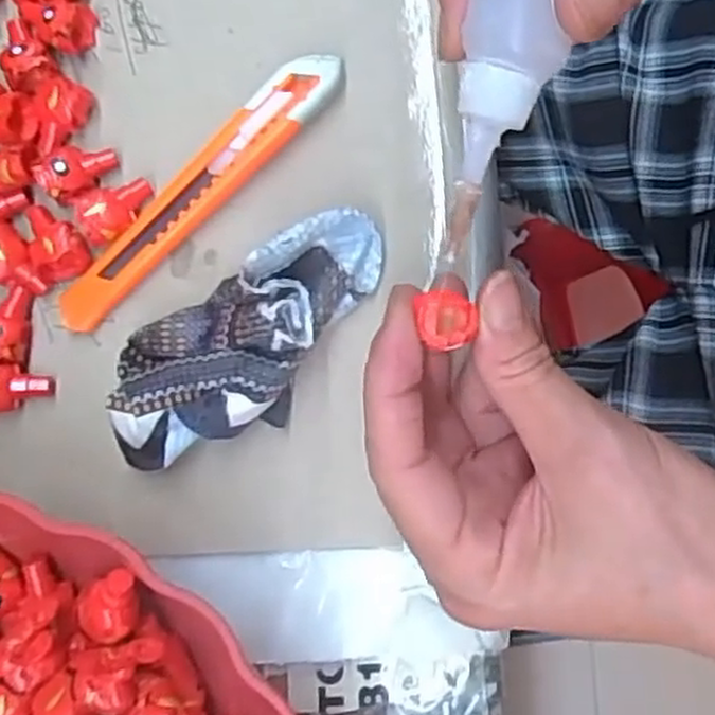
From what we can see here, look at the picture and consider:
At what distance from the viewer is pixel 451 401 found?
0.248m

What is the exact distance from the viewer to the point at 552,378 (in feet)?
0.689

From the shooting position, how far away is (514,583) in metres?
0.206

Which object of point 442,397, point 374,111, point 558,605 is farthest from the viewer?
point 374,111

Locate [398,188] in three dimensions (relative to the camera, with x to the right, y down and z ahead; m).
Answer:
(0.014, -0.056, 0.270)

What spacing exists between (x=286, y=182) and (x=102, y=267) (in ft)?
0.215

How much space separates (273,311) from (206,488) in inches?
2.64

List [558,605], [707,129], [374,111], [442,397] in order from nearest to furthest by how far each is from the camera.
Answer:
1. [558,605]
2. [442,397]
3. [374,111]
4. [707,129]

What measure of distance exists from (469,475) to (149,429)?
0.321 ft

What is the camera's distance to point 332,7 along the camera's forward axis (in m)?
0.278

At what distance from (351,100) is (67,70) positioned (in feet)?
0.323

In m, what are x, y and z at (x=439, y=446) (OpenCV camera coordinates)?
(0.024, 0.026, 0.242)

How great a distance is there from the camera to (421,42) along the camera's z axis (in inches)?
10.60

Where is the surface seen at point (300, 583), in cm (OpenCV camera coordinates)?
(-1.7, 7.0, 26.8)

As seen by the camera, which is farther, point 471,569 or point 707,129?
point 707,129

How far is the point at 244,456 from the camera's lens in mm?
274

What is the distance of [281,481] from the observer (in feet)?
0.896

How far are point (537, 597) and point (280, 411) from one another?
99 millimetres

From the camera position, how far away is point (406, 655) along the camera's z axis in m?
0.261

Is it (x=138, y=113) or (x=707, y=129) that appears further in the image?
(x=707, y=129)

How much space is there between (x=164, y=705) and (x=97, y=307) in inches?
4.73

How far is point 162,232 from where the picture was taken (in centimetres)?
27.2

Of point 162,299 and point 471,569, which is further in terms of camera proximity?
point 162,299
